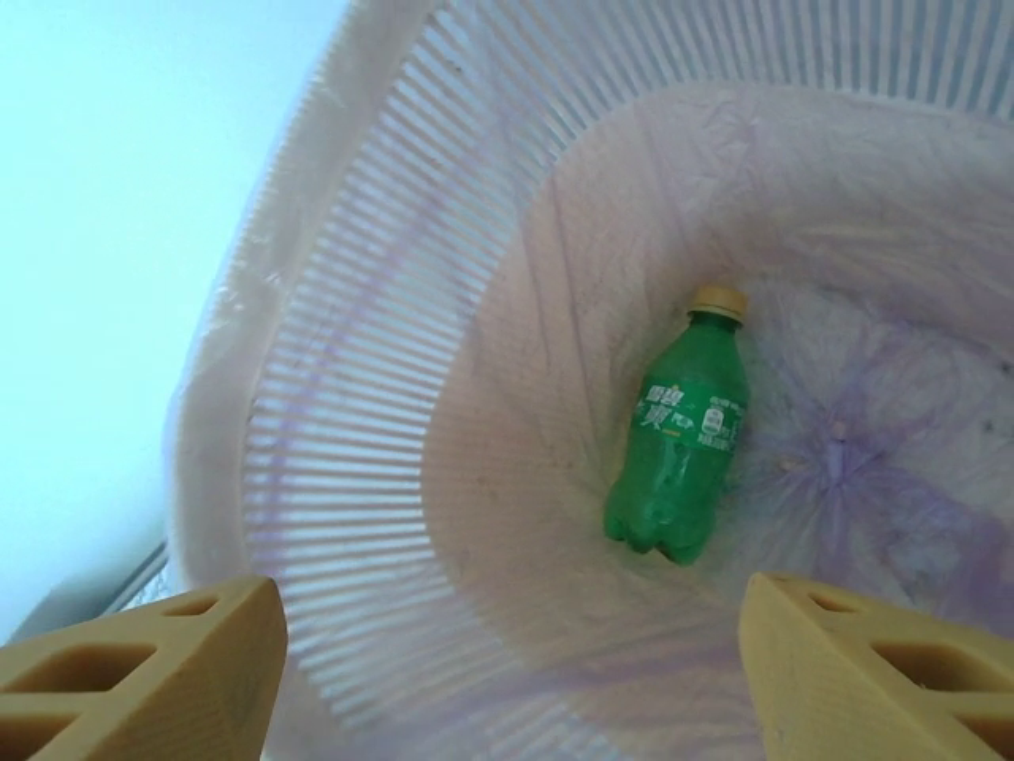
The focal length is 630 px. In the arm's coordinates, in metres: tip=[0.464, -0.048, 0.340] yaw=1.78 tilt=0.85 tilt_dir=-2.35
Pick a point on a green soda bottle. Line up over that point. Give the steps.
Green soda bottle: at (694, 392)
Going straight down, the gripper lands at: (804, 541)
Error right in the picture ≈ -0.039 m
Error up in the picture ≈ 0.080 m
Picture right, in the arm's axes = (cos(yaw), sin(yaw)) = (cos(1.78), sin(1.78)) = (-0.208, 0.978)
Picture up, in the arm's axes = (-sin(yaw), cos(yaw)) = (-0.978, -0.208)
Move = error right · picture right + error up · picture up = -0.039 · (-0.208, 0.978) + 0.080 · (-0.978, -0.208) = (-0.070, -0.055) m
Target = tip + move = (0.464, -0.048) + (-0.070, -0.055) = (0.394, -0.103) m
Length of the move = √((-0.070)² + (-0.055)²) = 0.089 m
Lined up before moving (within 0.02 m)? 0.089 ≥ 0.02, so no
